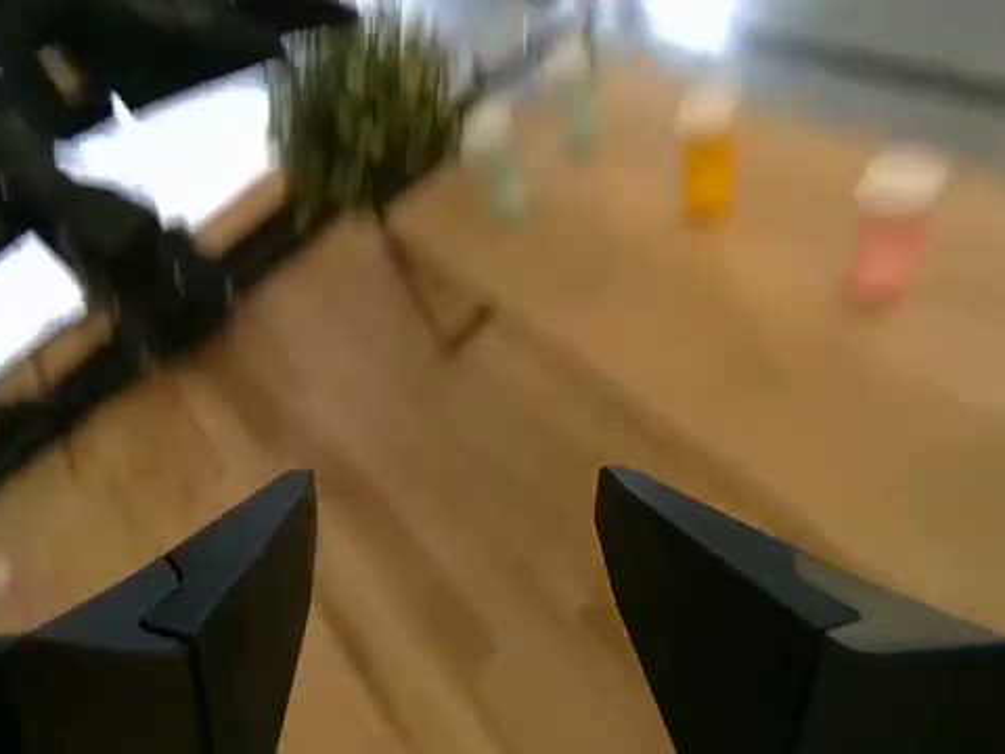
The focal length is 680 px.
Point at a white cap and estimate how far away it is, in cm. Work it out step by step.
Location: (903, 181)
Edges: (870, 166), (937, 199)
Apparent size = √((937 − 870)² + (199 − 166)²) = 75 px
Real size ≈ 2.7 cm
Depth = focal length × real size / apparent size = 680 × 2.7 / 75 = 24.5 cm
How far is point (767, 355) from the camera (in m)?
0.31
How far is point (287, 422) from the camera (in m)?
0.59
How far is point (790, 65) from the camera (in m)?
1.85
